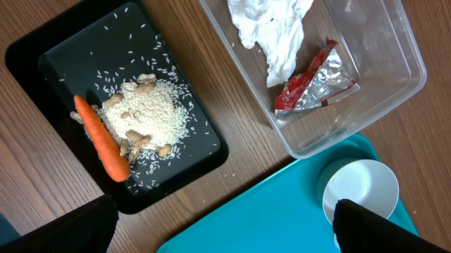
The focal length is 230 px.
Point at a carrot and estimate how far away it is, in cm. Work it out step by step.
Pixel: (115, 162)
Edge pixels: (82, 98), (123, 180)
Apparent size = √((123 - 82)² + (180 - 98)²) = 92 px
Physical size ≈ 12.9 cm
Depth = focal length × physical size / apparent size = 230 × 12.9 / 92 = 32.2 cm
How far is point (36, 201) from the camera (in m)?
0.355
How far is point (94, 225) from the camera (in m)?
0.080
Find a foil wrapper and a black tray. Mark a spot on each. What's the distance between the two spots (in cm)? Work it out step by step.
Foil wrapper: at (318, 88), depth ≈ 31.2 cm
Black tray: at (80, 45), depth ≈ 31.5 cm
Gap in the image plane ≈ 33.4 cm
Depth gap = 31.5 - 31.2 = 0.3 cm
Straight-line distance = √(gap in the image plane² + depth gap²) = √(33.4² + 0.3²) = 33.4 cm
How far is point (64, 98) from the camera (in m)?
0.326
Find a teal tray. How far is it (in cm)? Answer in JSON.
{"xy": [271, 221], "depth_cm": 39.0}
